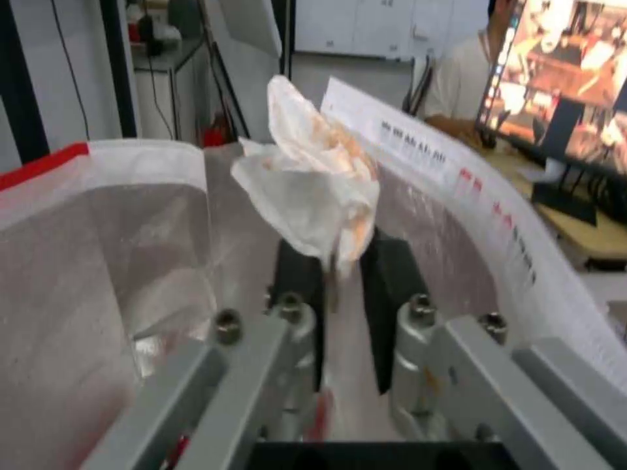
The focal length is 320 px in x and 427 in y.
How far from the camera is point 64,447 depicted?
26.7cm

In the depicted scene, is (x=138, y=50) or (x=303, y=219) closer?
(x=303, y=219)

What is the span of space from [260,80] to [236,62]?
220 mm

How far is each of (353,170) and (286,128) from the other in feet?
0.087

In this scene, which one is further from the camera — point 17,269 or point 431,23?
point 431,23

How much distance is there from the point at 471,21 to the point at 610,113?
2108 millimetres

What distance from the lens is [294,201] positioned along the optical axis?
0.102 meters

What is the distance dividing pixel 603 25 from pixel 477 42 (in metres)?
0.826

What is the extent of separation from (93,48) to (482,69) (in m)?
1.701

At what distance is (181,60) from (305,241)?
2022mm

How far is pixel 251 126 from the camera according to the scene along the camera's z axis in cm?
278.9

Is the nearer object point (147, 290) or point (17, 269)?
point (17, 269)

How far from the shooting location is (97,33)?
3.573ft

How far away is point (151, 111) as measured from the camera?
66.61 inches

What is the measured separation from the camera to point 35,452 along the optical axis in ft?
0.811

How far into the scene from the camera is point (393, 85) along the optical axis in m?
2.857

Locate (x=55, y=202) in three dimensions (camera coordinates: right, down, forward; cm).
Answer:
(-18.7, -1.7, 22.7)

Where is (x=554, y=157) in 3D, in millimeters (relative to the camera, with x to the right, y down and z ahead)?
(750, -181, 989)

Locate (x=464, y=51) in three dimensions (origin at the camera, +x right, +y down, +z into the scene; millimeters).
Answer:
(771, -713, 1639)

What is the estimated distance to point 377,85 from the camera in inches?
111.44

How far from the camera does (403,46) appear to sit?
2602 mm

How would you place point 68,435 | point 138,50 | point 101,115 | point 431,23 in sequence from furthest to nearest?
point 431,23 → point 138,50 → point 101,115 → point 68,435

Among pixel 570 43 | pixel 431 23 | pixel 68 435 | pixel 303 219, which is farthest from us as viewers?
pixel 431 23
